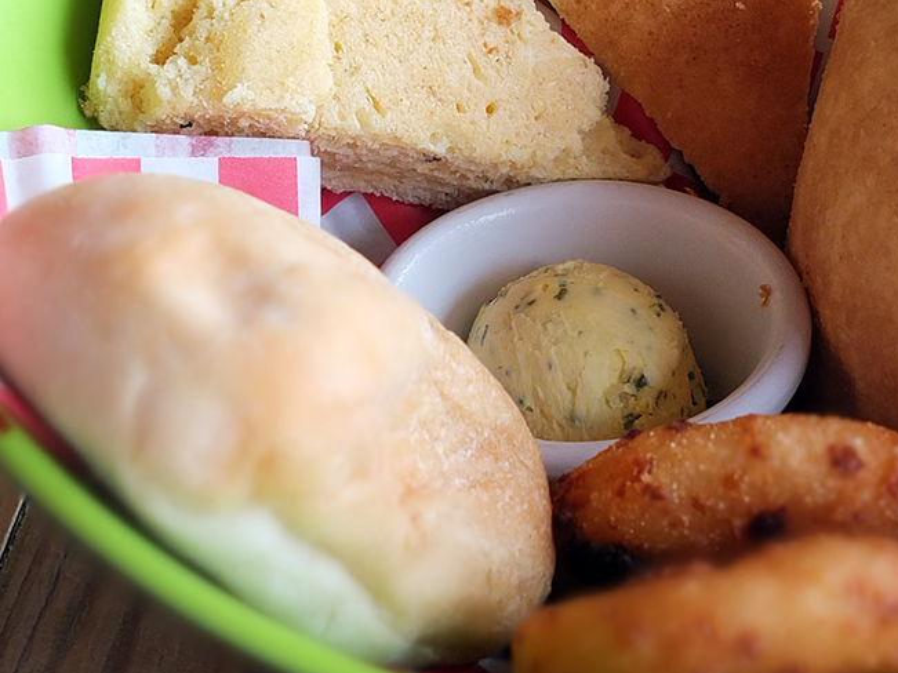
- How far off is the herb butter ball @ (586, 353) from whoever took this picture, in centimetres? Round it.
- about 31 centimetres
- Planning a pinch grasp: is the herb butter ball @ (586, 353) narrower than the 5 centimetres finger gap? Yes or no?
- yes
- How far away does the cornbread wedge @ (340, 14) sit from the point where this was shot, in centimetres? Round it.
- about 33 centimetres
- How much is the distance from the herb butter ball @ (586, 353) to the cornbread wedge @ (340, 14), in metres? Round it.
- about 0.08 metres
